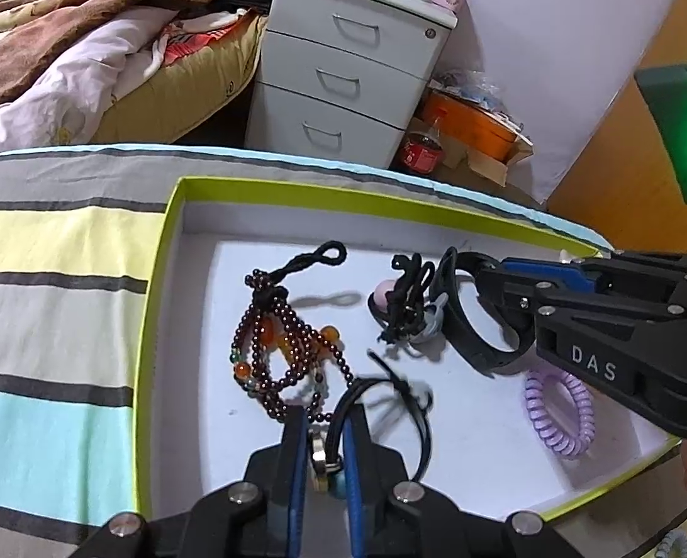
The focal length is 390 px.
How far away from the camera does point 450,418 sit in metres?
0.153

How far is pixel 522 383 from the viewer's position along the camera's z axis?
178 millimetres

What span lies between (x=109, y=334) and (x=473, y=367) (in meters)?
0.162

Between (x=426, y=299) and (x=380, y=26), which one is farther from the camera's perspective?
(x=380, y=26)

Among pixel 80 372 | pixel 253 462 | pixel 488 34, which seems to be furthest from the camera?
pixel 488 34

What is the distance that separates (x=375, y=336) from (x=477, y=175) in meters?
1.027

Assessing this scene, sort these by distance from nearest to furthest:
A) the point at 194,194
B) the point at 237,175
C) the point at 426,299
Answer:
the point at 194,194
the point at 426,299
the point at 237,175

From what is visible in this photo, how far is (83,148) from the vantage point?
200 millimetres

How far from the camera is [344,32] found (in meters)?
0.723

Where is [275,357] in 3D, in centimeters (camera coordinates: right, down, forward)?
(-2.6, 3.0, 14.6)

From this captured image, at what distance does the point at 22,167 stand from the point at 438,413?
0.276 meters

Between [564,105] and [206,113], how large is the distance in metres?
1.129

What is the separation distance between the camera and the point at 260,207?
0.572 feet

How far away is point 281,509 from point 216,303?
10.0cm

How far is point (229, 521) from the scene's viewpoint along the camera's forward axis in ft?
0.209

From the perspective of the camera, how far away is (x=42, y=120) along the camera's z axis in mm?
311

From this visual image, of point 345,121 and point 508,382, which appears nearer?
point 508,382

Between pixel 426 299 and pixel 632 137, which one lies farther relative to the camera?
pixel 632 137

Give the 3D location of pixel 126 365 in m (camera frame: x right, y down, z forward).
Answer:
(-0.082, 0.031, 0.127)

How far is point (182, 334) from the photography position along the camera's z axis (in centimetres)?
14.0

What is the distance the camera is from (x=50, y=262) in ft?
0.467

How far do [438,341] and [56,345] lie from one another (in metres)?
0.168

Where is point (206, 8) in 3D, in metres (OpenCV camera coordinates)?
(-0.303, -0.639, 0.696)
